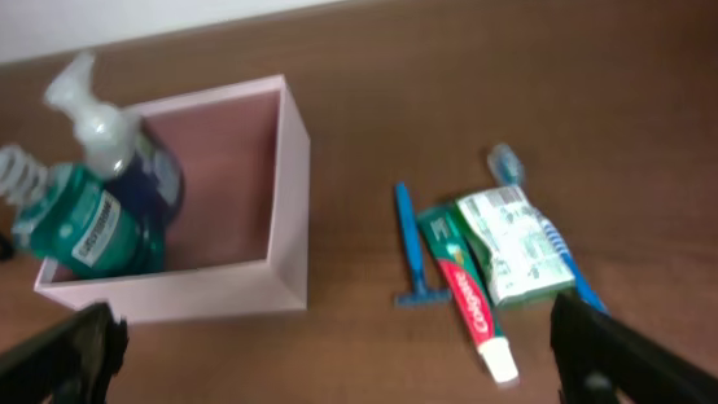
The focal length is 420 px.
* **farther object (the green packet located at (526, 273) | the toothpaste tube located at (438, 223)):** toothpaste tube
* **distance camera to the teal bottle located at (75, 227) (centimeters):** 32.2
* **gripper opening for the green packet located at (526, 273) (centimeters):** 5.0
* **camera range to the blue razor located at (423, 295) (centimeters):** 32.3
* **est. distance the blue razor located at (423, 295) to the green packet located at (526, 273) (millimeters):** 76
